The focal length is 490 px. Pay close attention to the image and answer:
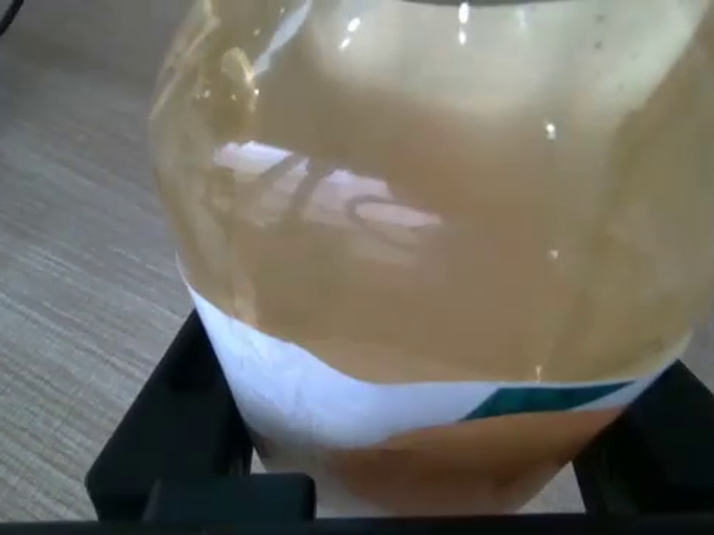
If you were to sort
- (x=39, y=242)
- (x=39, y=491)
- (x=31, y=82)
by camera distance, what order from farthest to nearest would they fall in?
(x=31, y=82) → (x=39, y=242) → (x=39, y=491)

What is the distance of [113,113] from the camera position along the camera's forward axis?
283mm

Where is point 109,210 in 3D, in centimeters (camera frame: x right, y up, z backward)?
(-12.6, 2.9, -24.6)

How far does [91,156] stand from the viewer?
10.42 inches

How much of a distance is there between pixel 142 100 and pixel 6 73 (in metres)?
0.10

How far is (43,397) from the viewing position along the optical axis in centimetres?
19.8

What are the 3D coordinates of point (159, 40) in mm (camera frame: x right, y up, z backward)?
(-131, 151, -320)

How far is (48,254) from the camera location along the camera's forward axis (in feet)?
0.76

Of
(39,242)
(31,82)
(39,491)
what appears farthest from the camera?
(31,82)

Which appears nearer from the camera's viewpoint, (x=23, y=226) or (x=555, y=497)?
(x=555, y=497)

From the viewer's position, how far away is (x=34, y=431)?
7.53 inches

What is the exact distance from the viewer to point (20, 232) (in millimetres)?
239

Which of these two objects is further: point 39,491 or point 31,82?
point 31,82

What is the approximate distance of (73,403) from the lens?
197 millimetres

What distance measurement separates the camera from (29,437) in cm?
19.0

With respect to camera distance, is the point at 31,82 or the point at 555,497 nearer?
the point at 555,497

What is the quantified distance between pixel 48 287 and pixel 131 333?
0.163 ft

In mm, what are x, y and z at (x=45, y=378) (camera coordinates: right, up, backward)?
(-131, -47, -202)

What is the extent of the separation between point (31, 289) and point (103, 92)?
5.34 inches

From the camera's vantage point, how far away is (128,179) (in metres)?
0.26

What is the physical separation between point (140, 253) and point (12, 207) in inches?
3.07

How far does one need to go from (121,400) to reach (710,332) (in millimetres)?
258

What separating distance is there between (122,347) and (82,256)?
55mm
